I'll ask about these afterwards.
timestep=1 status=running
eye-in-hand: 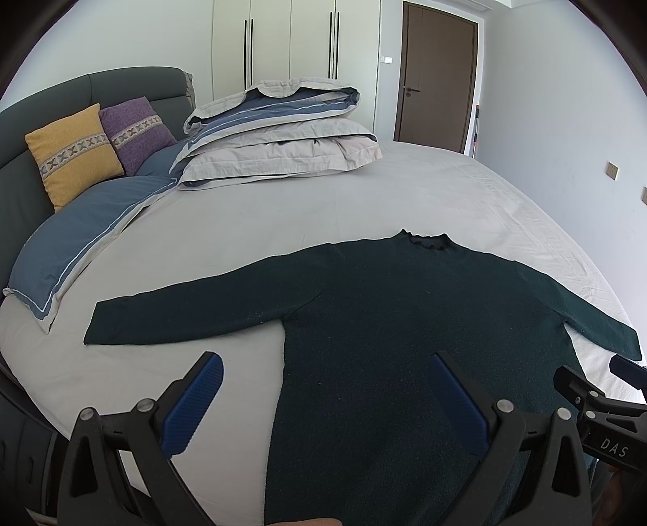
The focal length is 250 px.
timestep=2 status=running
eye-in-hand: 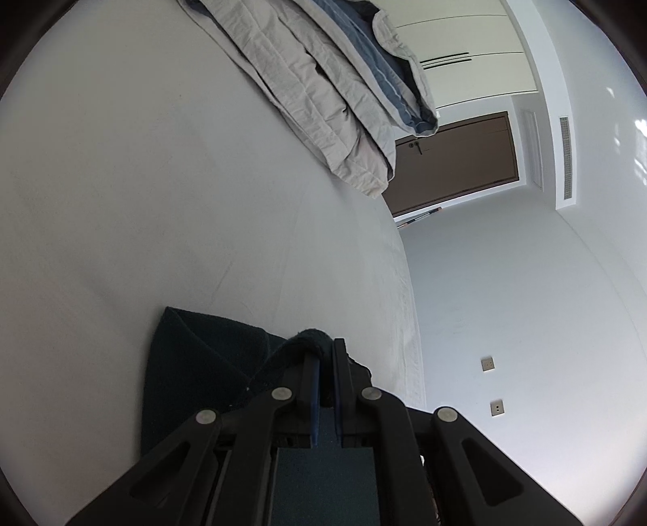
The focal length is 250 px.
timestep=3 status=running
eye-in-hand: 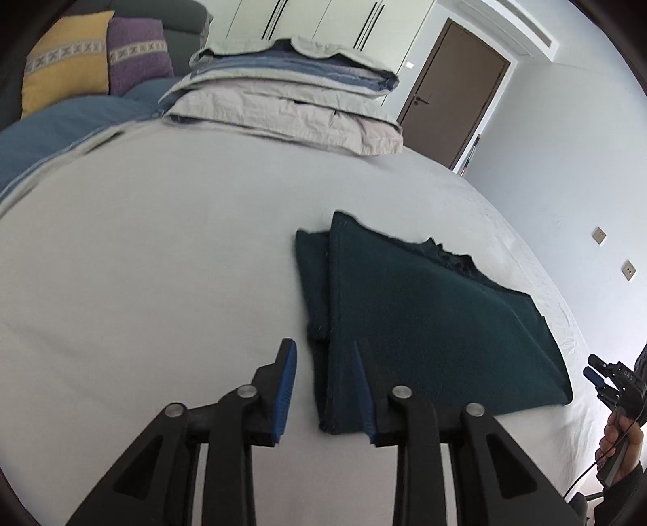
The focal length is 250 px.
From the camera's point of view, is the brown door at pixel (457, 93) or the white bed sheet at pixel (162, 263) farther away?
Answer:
The brown door.
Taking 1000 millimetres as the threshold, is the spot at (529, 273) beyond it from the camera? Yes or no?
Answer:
No.
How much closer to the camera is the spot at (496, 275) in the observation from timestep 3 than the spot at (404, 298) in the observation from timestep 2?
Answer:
489 millimetres.
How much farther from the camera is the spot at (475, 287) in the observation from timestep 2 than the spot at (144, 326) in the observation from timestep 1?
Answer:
1433 millimetres.
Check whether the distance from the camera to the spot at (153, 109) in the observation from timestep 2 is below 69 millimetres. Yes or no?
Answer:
No.
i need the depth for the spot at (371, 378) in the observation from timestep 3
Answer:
87 millimetres.
